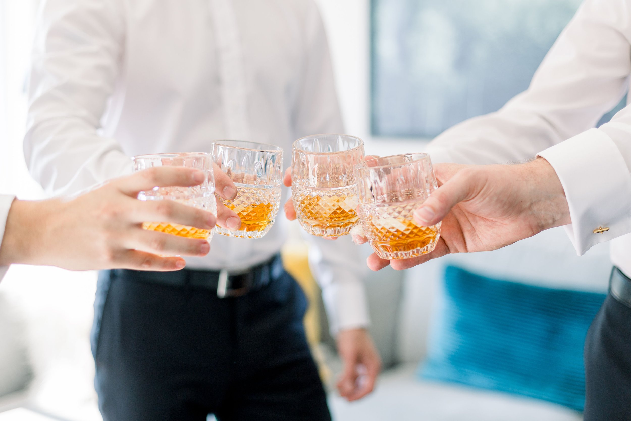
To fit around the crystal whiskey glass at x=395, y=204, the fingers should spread 0.072 m.
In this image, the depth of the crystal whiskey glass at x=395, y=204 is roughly 0.653 m.
